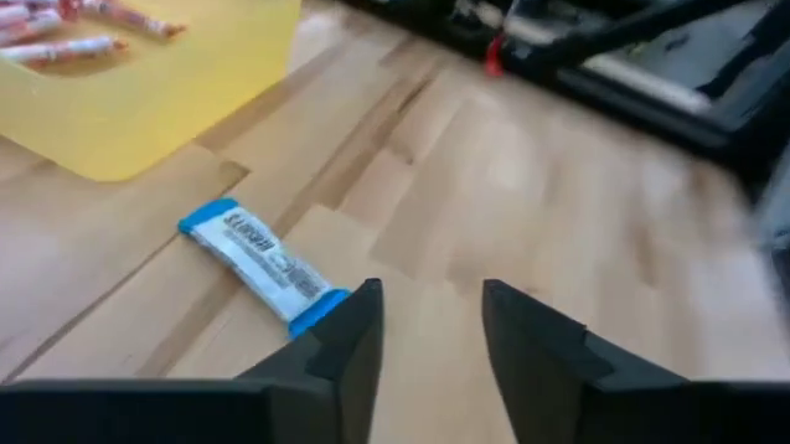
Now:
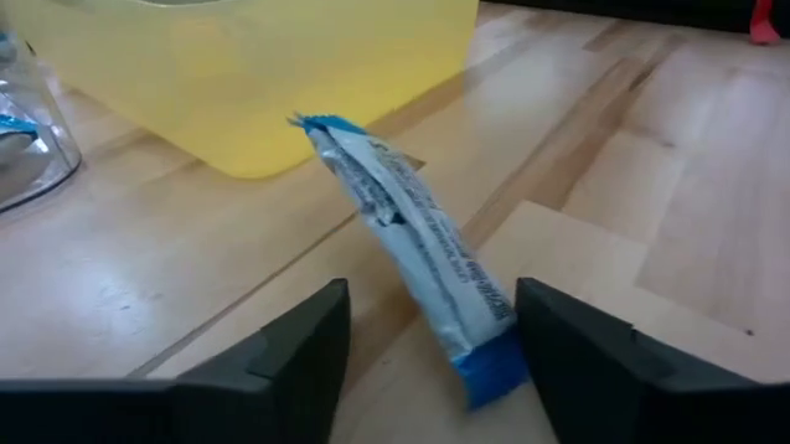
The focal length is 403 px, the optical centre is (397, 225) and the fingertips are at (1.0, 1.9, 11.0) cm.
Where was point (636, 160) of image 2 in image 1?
[389, 173]
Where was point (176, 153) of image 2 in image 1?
[29, 154]
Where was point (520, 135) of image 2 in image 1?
[320, 146]
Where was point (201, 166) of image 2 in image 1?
[54, 167]
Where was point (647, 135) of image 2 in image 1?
[401, 152]
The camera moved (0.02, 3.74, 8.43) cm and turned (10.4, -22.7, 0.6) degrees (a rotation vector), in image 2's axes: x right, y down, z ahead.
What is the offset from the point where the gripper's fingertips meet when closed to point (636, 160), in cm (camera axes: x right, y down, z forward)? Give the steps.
Match in image 1: (389, 173)
Lens distortion: small
With the camera's turn undone = (389, 173) rotated by (-10.4, 22.7, -0.6) degrees = (556, 246)
Shift in y = 246 − 160 = 86 px
Pixels from centre = 246 − 225 = 21 px
Depth = (focal length × move down − pixels from centre × move ahead) ÷ shift = (403 × 3.74 − 21 × 8.43) ÷ 86 = (1507.22 − 177.03) ÷ 86 = 1330.19 ÷ 86 = 15.5 cm
Right of the camera = (x − centre x) × depth ÷ focal length = (636 − 397) × 15.5 ÷ 403 = 9.2 cm
Down from the camera = (y − centre y) × depth ÷ focal length = (160 − 225) × 15.5 ÷ 403 = -2.5 cm
Offset = (right, down, depth) − fingertips = (9.2, -2.5, 15.5) − (1.0, 1.9, 11.0) = (8.2, -4.4, 4.5) cm
If I closed now, would that point be between the fingertips? no
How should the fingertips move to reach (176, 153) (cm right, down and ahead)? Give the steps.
Match in image 1: (29, 154)
Lens distortion: small
With the camera's turn undone = (29, 154) rotated by (-10.4, 22.7, -0.6) degrees = (255, 238)
Shift in y = 238 − 153 = 85 px
Pixels from centre = 238 − 225 = 13 px
Depth = (focal length × move down − pixels from centre × move ahead) ÷ shift = (403 × 3.74 − 13 × 8.43) ÷ 85 = (1507.22 − 109.59) ÷ 85 = 1397.63 ÷ 85 = 16.4 cm
Right of the camera = (x − centre x) × depth ÷ focal length = (176 − 397) × 16.4 ÷ 403 = -9.0 cm
Down from the camera = (y − centre y) × depth ÷ focal length = (153 − 225) × 16.4 ÷ 403 = -2.9 cm
Offset = (right, down, depth) − fingertips = (-9.0, -2.9, 16.4) − (1.0, 1.9, 11.0) = (-10.0, -4.8, 5.4) cm
If I closed now, would that point be between the fingertips? no
